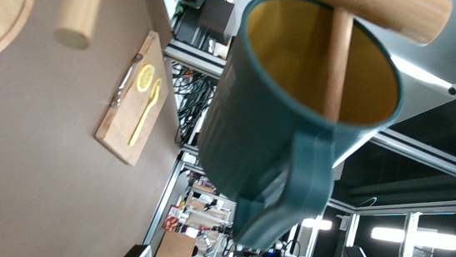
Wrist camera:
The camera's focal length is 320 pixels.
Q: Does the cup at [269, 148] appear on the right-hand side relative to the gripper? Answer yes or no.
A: Yes
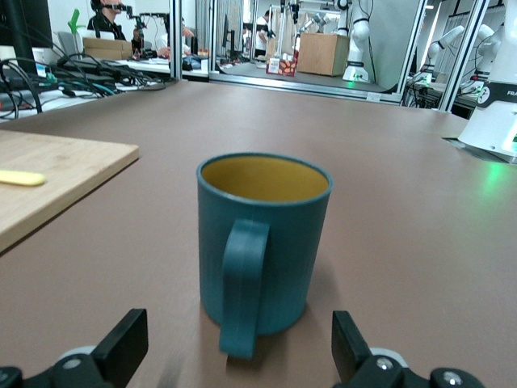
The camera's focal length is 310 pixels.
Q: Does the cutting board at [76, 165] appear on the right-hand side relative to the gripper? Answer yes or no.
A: No
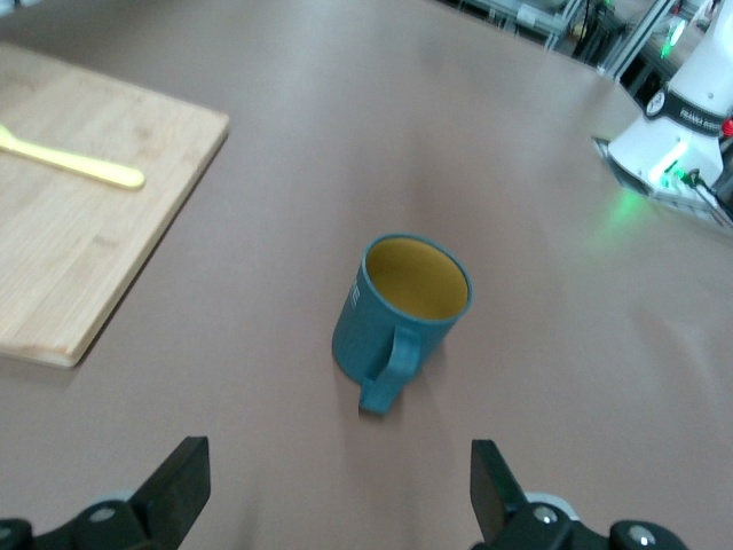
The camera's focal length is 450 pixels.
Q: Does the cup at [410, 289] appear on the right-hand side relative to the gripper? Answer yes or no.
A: Yes
